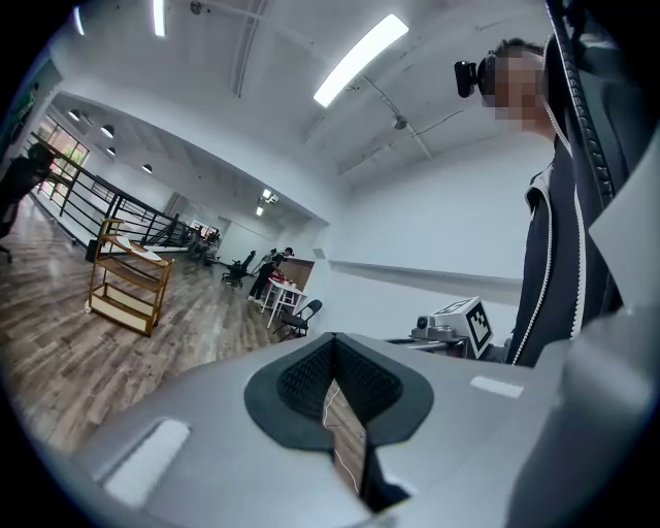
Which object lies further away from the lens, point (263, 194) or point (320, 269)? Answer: point (263, 194)
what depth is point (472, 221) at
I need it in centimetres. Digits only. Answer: 107
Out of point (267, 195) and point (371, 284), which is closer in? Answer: point (371, 284)
